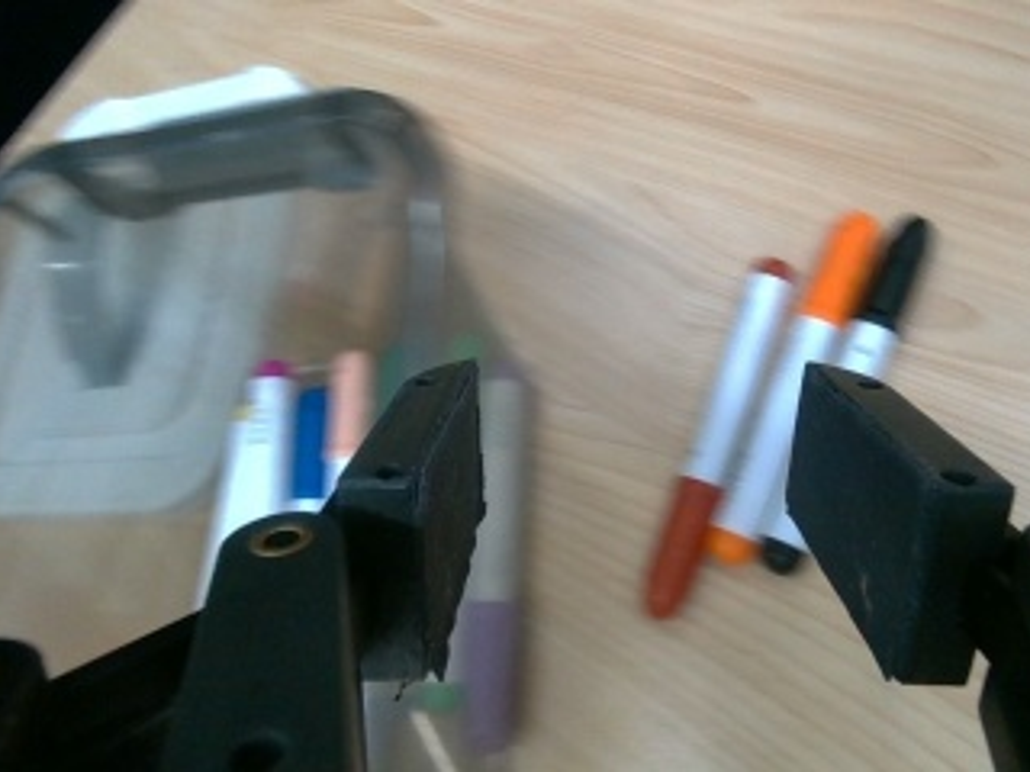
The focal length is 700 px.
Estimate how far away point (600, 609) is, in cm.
24.5
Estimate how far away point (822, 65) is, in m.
0.297
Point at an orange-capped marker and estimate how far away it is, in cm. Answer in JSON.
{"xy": [828, 307], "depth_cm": 24.4}
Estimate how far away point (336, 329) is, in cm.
31.6
